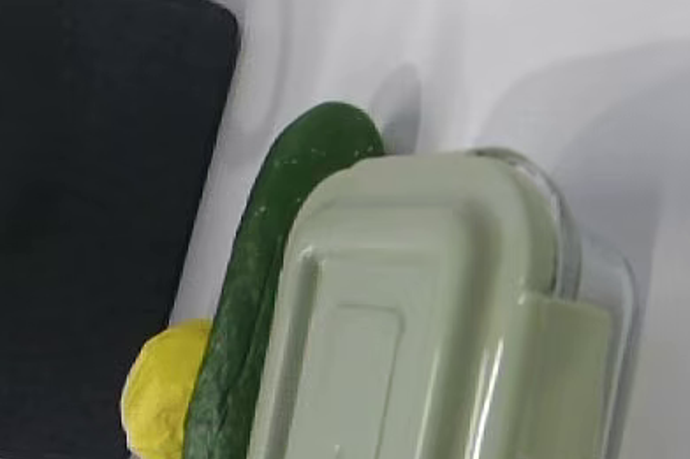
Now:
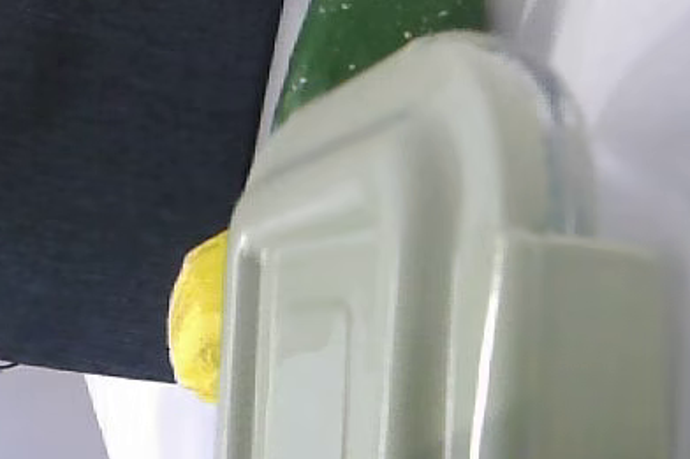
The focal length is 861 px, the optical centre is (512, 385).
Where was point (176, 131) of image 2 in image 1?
[124, 258]
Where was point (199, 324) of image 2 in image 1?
[157, 393]
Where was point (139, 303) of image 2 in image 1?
[77, 400]
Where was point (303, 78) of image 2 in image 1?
[264, 205]
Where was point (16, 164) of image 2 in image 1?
out of view
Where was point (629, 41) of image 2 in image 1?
hidden
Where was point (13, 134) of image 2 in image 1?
out of view
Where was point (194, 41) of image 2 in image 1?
[144, 189]
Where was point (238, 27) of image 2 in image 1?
[180, 180]
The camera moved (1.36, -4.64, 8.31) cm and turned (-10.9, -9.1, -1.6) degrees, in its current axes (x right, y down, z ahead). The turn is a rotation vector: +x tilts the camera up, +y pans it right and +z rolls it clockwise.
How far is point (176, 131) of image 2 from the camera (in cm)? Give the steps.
In image 1: (124, 258)
Lens distortion: small
Without the rotation = (124, 258) rotated by (10.9, 9.1, 1.6) degrees = (271, 87)
Parallax in x = 271 − 176 = 95 px
Pixels from centre = 271 − 512 = -241 px
Depth = (focal length × move right − pixels from centre × move ahead) ÷ parallax = (861 × 1.36 − (-241) × 8.31) ÷ 95 = (1170.96 − (-2002.71)) ÷ 95 = 3173.67 ÷ 95 = 33.4 cm
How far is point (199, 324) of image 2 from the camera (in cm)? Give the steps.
In image 1: (157, 393)
Lens distortion: small
Without the rotation = (157, 393) rotated by (10.9, 9.1, 1.6) degrees = (306, 223)
Parallax in x = 306 − 199 = 107 px
Pixels from centre = 306 − 512 = -206 px
Depth = (focal length × move right − pixels from centre × move ahead) ÷ parallax = (861 × 1.36 − (-206) × 8.31) ÷ 107 = (1170.96 − (-1711.86)) ÷ 107 = 2882.82 ÷ 107 = 26.9 cm
